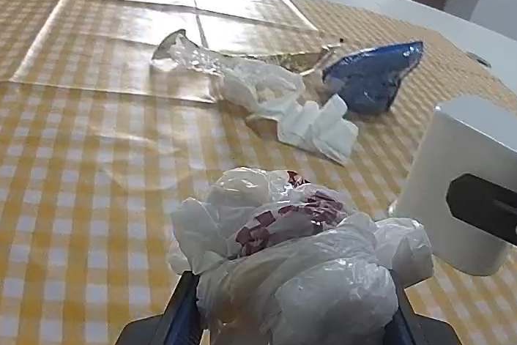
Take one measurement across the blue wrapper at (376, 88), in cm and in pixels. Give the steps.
Physical size ≈ 7.1 cm
Endpoints: (370, 47), (381, 113)
Size in the image = √((381 − 370)² + (113 − 47)²) = 67 px
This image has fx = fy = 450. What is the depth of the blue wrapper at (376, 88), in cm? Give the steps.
Depth = focal length × physical size ÷ size in the image = 450 × 7.1 ÷ 67 = 47.7 cm
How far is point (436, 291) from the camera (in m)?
0.276
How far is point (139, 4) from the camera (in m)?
0.559
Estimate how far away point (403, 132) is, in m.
0.460
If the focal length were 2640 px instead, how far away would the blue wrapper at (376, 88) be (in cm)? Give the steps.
Depth = focal length × physical size ÷ size in the image = 2640 × 7.1 ÷ 67 = 279.8 cm
